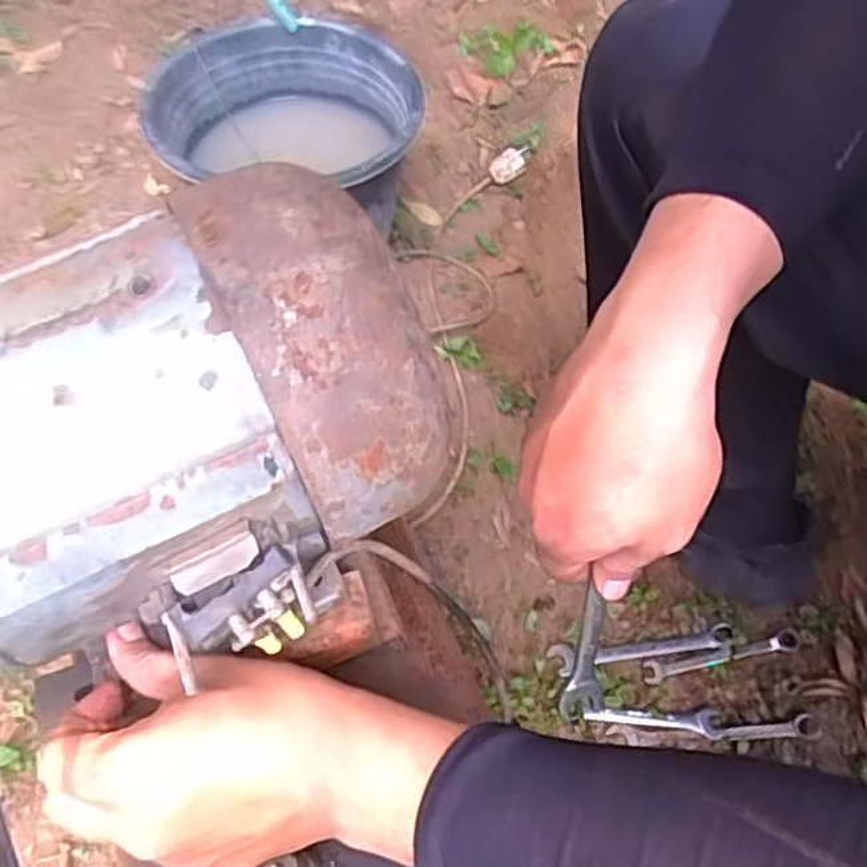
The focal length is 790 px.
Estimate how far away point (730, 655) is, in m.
0.72
